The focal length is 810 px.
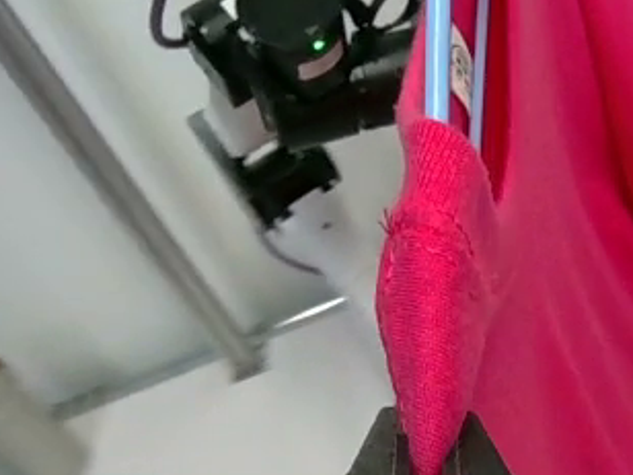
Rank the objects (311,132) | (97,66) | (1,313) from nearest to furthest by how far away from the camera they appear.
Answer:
(311,132) → (97,66) → (1,313)

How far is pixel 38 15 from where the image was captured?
851 millimetres

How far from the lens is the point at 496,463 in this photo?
10.9 centimetres

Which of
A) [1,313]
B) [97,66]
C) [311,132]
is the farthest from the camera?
[1,313]

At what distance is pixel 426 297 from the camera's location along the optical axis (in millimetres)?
129

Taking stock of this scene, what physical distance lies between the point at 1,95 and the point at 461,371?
2.820ft

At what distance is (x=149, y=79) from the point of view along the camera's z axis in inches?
35.29

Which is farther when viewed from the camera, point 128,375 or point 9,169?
point 128,375

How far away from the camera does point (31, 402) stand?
3.251 feet

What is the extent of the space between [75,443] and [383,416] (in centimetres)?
98.2

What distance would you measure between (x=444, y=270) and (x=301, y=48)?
333 mm

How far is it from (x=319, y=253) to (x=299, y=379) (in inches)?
12.19

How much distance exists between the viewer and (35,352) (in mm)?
1121

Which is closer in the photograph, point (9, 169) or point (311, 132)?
point (311, 132)

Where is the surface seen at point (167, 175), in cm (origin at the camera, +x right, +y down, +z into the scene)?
(-16.7, -6.9, 96.8)

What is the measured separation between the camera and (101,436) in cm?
107.6

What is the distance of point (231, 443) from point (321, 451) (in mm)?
127

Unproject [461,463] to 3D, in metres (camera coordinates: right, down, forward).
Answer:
(0.020, 0.031, 0.108)

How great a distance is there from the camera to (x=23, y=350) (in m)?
1.119

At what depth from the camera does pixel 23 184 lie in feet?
3.159

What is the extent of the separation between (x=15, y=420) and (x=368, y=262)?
19.26 inches

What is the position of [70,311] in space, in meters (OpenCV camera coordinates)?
(-0.309, 0.097, 1.081)
